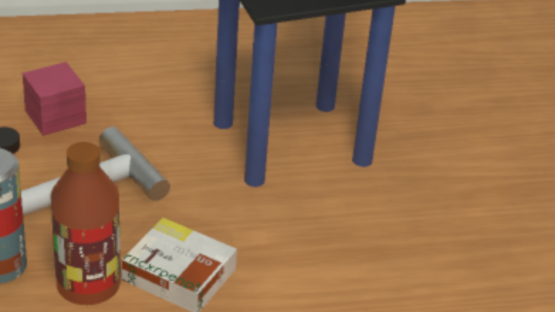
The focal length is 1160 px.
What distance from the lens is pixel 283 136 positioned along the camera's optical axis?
1.347 meters

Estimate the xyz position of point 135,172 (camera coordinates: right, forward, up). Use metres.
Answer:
(-0.152, 1.245, -0.018)

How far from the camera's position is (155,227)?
45.87 inches

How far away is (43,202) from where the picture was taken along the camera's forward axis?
120.3 centimetres

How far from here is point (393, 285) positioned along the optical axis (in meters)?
1.166

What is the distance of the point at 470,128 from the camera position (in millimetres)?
1386

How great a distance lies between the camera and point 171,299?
44.17 inches

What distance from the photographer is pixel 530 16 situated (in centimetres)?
160.2

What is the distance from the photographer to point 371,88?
1248 millimetres

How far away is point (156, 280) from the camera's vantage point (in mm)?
1116
